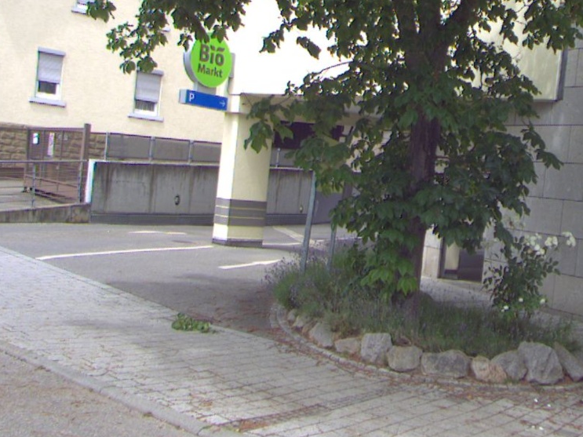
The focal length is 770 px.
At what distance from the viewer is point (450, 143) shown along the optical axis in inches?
302

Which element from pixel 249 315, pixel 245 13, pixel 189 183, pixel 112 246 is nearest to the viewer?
pixel 245 13

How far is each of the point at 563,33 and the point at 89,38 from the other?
917 inches

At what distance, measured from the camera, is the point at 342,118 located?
6878 mm

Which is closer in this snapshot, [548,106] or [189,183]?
[548,106]

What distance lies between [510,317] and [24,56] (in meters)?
22.4

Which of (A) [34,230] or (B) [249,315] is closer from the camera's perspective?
(B) [249,315]

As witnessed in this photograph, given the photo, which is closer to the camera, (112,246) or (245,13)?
(245,13)

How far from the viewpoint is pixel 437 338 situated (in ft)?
23.3

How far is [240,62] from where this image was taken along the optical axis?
50.5 feet

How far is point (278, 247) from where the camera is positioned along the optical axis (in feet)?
58.5

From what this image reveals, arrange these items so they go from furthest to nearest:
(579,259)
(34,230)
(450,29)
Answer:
(34,230) > (579,259) > (450,29)

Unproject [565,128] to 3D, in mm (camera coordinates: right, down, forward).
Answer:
(3903, -1235, 10606)

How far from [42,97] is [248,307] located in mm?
19368

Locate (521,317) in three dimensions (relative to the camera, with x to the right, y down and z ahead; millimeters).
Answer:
(2285, 944, 7495)

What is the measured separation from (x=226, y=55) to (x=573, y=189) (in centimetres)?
757

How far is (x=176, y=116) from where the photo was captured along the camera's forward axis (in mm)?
28936

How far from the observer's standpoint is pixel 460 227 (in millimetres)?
6914

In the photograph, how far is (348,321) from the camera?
7344mm

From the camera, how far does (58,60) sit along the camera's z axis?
26714mm

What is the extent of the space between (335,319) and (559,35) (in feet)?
10.9

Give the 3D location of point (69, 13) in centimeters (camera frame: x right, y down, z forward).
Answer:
(-725, -656, 2669)

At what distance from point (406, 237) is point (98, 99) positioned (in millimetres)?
22032
